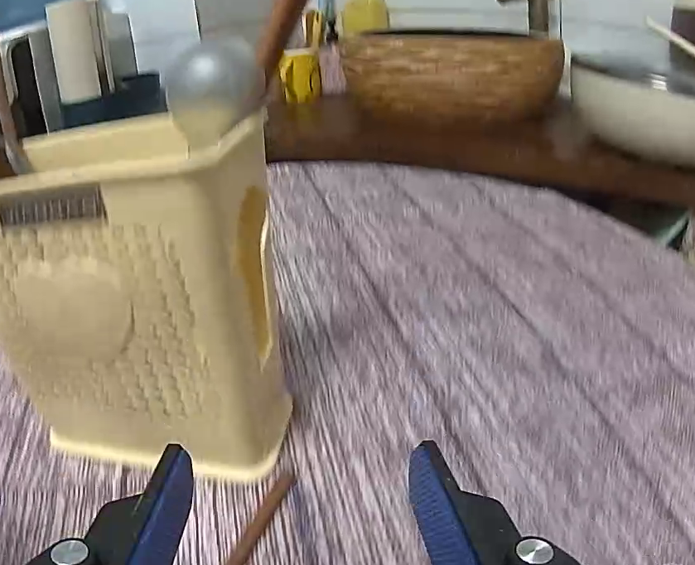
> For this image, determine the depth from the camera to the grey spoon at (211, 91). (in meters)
Roughly 0.168 meters from the viewpoint.
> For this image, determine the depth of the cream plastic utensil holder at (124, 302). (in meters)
Roughly 0.171 meters from the viewpoint.
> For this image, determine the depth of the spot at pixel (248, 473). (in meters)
Roughly 0.221 meters from the viewpoint.
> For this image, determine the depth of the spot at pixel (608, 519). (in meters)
Roughly 0.190 meters from the viewpoint.
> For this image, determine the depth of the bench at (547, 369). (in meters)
Roughly 0.279 meters from the viewpoint.
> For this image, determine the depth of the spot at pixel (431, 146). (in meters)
Roughly 0.675 meters from the viewpoint.
